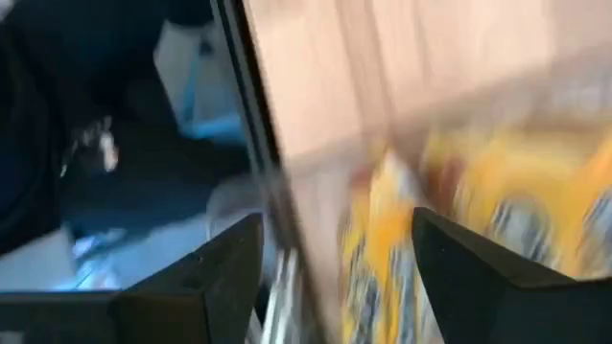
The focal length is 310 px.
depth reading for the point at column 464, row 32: 17 cm.
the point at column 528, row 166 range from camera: 17 cm.
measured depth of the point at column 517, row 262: 7 cm.
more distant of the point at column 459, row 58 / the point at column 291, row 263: The point at column 291, row 263.
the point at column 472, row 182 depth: 18 cm.
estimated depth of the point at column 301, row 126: 22 cm.
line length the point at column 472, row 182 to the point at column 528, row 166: 3 cm.
